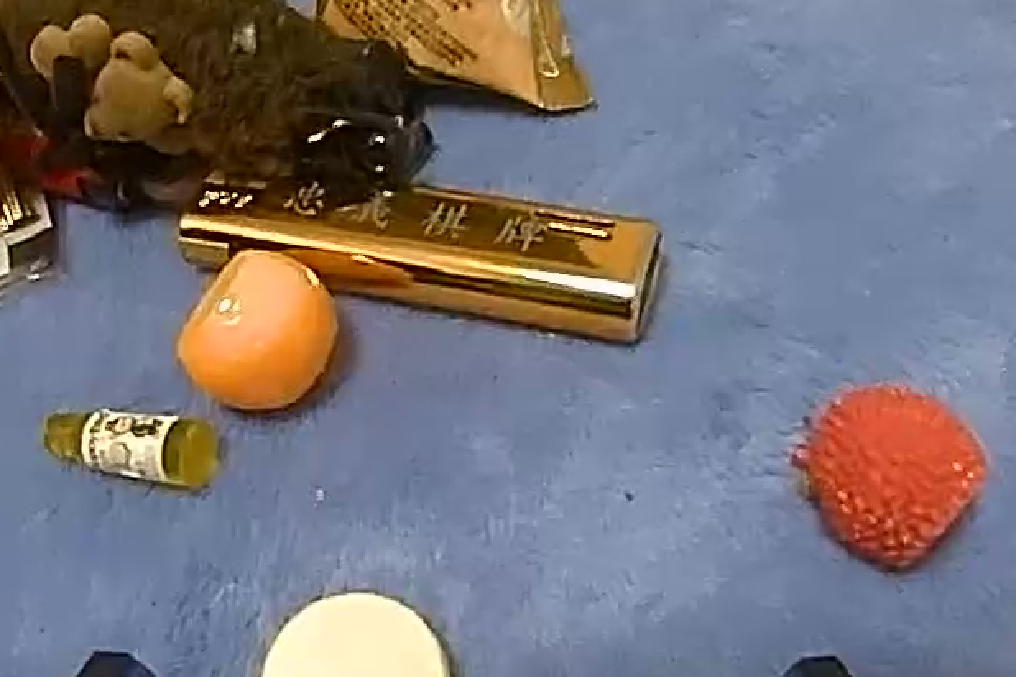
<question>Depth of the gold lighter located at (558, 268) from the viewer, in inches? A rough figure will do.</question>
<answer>6 in</answer>
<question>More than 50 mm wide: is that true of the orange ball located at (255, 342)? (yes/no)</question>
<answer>no</answer>
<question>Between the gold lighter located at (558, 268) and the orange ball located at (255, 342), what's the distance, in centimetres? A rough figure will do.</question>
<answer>5 cm</answer>
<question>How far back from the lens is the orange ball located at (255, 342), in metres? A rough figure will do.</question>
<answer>0.14 m</answer>
